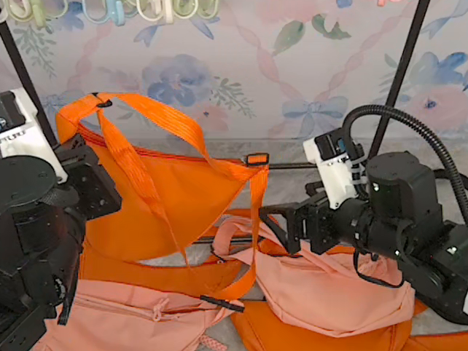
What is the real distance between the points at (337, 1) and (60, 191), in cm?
79.4
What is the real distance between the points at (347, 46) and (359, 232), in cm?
56.8
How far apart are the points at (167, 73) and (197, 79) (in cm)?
6.6
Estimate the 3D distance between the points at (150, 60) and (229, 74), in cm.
16.7
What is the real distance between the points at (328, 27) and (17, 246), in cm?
83.1
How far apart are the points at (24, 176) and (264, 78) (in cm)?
81.7
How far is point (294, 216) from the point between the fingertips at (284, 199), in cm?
10.7
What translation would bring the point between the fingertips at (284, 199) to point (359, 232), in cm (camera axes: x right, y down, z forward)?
7.9, 3.9, -11.6
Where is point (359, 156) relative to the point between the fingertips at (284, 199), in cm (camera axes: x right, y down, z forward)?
7.8, -5.1, -11.8
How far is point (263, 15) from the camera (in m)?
1.041
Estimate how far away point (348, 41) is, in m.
1.088
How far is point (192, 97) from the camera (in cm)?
118.6
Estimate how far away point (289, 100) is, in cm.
118.9
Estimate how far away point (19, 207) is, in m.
0.375
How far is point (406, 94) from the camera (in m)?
1.172
